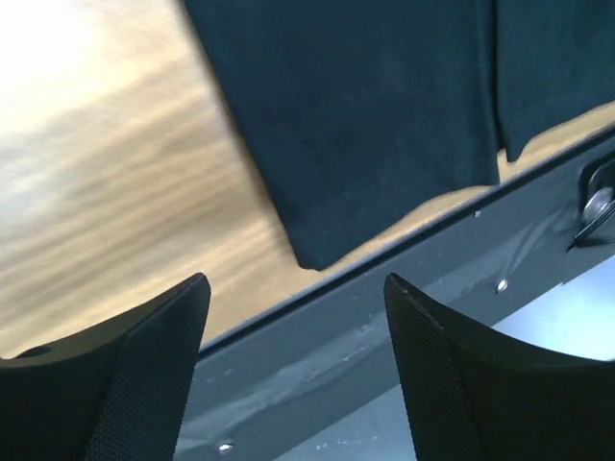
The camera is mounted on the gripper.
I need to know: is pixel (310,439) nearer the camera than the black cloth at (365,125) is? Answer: Nope.
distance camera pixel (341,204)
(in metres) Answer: 0.207 metres.
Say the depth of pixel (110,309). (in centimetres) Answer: 18.7 centimetres.
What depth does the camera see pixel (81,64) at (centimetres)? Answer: 13.9 centimetres.
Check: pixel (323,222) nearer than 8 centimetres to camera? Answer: Nope.
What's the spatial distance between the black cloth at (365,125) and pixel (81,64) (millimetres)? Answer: 126 millimetres.
